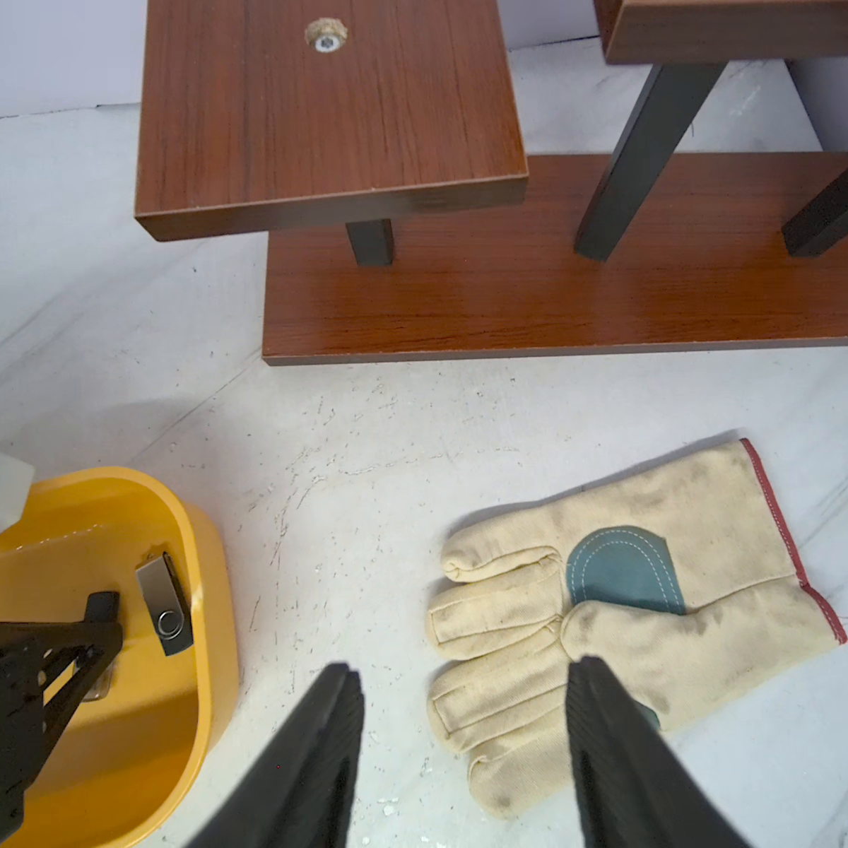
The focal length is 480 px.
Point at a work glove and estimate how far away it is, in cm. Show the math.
Location: (650, 572)
Edges: (428, 704), (782, 518)
Apparent size = √((782 - 428)² + (704 - 518)²) = 400 px
True size ≈ 24.8 cm
Depth = focal length · true size / apparent size = 480 · 24.8 / 400 = 29.8 cm
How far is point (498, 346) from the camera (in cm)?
32.9
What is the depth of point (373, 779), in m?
0.274
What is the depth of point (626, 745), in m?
0.071
